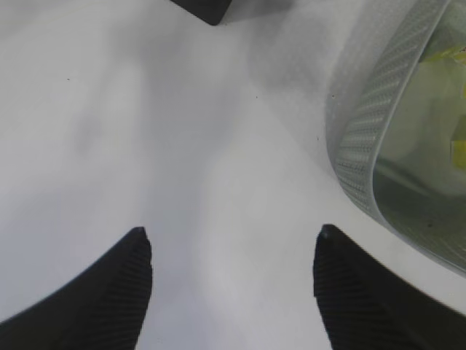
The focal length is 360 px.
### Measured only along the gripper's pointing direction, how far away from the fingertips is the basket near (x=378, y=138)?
About 77mm along the axis.

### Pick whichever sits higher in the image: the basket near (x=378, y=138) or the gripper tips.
The basket near (x=378, y=138) is higher in the image.

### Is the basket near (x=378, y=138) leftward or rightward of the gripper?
Right, judging by the image.

